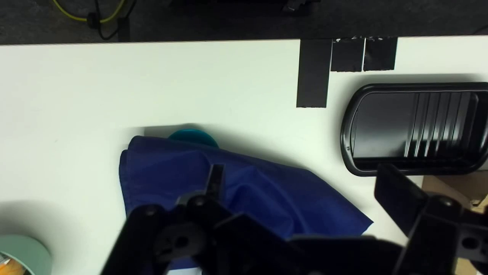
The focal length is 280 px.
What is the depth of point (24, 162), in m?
0.489
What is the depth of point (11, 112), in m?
0.463
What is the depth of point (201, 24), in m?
1.152
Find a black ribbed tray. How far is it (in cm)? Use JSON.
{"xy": [414, 124], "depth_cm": 47.2}
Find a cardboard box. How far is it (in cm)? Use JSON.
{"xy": [465, 187], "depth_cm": 45.4}
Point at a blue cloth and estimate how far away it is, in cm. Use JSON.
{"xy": [276, 192], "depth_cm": 43.7}
